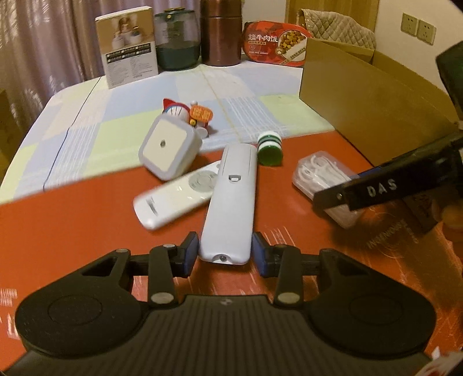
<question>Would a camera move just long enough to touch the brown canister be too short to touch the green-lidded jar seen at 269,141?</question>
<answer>no</answer>
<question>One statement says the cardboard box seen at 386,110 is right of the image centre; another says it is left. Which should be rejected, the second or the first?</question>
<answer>the second</answer>
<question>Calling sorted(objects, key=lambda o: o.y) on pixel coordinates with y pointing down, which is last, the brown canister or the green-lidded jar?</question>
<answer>the green-lidded jar</answer>
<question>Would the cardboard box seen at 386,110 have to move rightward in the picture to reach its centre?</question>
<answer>no</answer>
